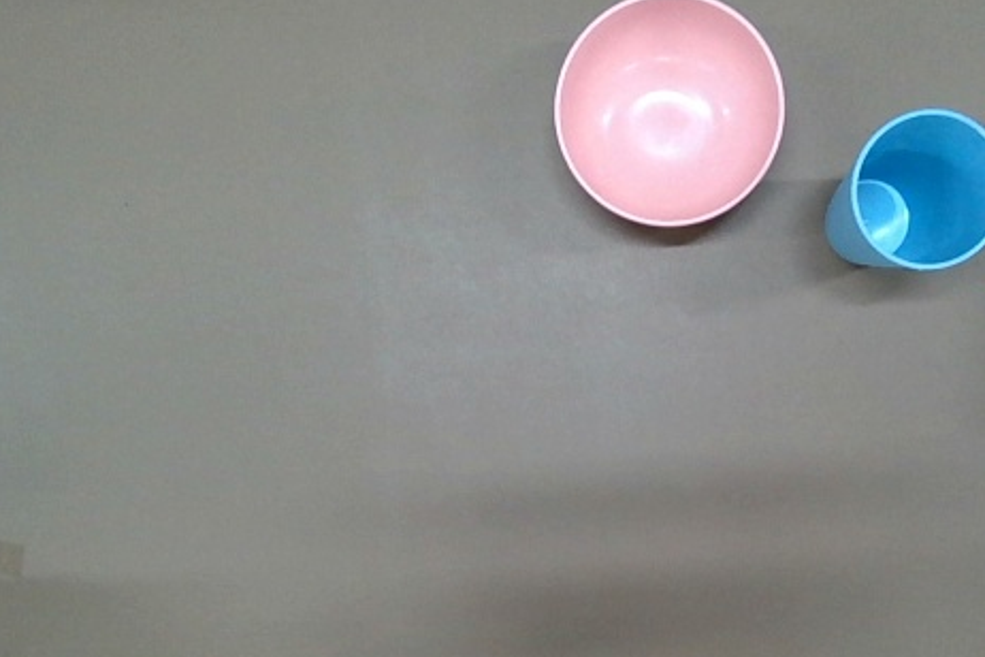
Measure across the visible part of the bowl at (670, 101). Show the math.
Actual size ≈ 13.7 cm
Edge pixels: (555, 107), (783, 107)
Size in the image = 783 - 555 = 228 px
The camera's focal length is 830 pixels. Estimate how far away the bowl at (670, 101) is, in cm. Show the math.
Distance from the camera = focal length · actual size / size in the image = 830 · 13.7 / 228 = 49.9 cm
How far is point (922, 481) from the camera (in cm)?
55.6
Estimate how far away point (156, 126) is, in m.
0.55
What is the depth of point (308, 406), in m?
0.56
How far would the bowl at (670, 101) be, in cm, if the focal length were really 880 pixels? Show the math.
Distance from the camera = focal length · actual size / size in the image = 880 · 13.7 / 228 = 52.9 cm
